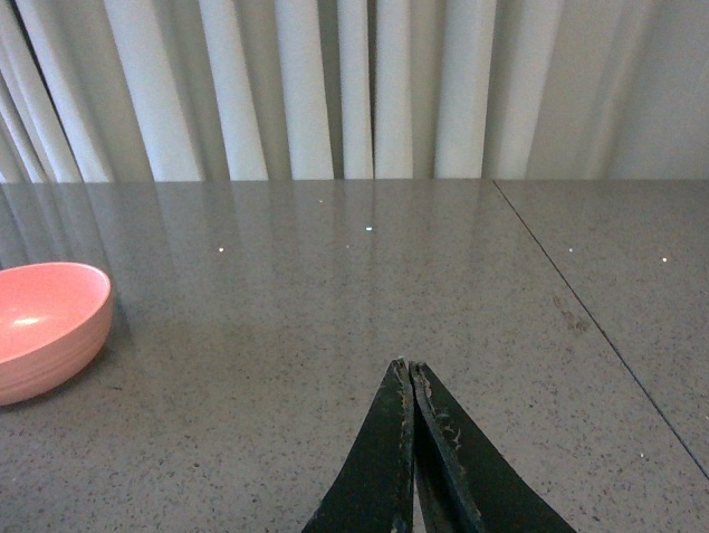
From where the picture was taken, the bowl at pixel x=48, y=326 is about 36.9 centimetres away.
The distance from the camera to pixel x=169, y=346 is 35.9 centimetres.
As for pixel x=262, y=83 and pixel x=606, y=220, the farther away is pixel x=262, y=83.
